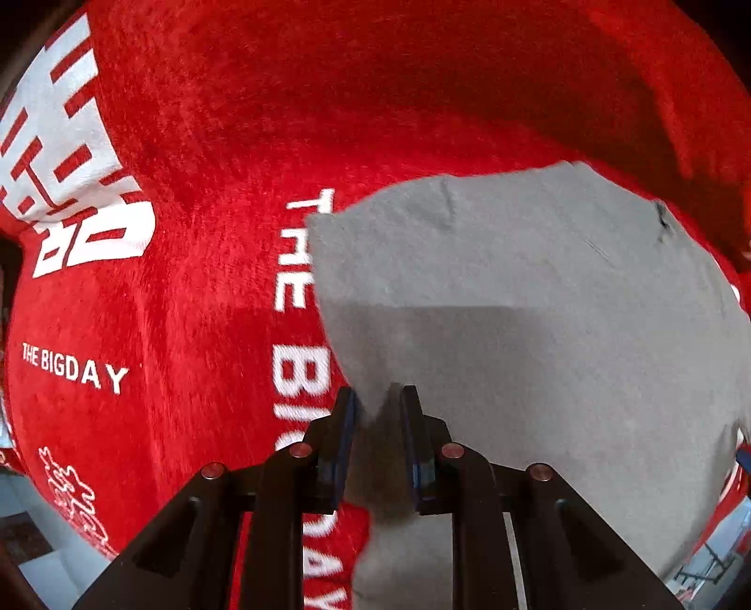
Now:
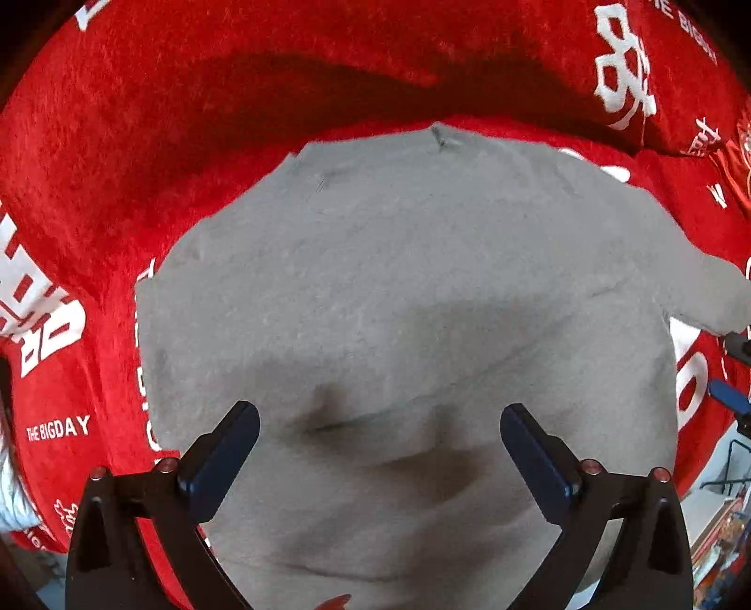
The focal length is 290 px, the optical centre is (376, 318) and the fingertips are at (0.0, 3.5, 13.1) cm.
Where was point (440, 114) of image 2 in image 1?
[663, 195]
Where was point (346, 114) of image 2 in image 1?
[624, 157]
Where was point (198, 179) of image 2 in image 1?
[456, 123]
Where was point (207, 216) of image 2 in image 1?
[453, 174]
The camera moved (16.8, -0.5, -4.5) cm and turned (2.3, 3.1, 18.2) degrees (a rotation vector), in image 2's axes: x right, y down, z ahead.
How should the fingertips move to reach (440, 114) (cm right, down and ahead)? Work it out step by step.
Match in image 1: (663, 195)
Lens distortion: too large to triangulate
Depth by eye ≈ 21.7 cm
Right of the camera ≈ 5.9 cm
Down from the camera ≈ -19.0 cm
Offset = (right, down, depth) − fingertips = (5.9, -19.0, 21.7) − (0.0, 3.5, 13.1) = (5.9, -22.5, 8.6) cm
Is that point where the fingertips would close? no
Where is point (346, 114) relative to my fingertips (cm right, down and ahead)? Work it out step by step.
Match in image 1: (624, 157)
Lens distortion: too large to triangulate
Depth by eye ≈ 20.1 cm
Right of the camera ≈ -2.6 cm
Down from the camera ≈ -17.3 cm
Offset = (right, down, depth) − fingertips = (-2.6, -17.3, 20.1) − (0.0, 3.5, 13.1) = (-2.6, -20.8, 7.0) cm
Is that point where the fingertips would close? no
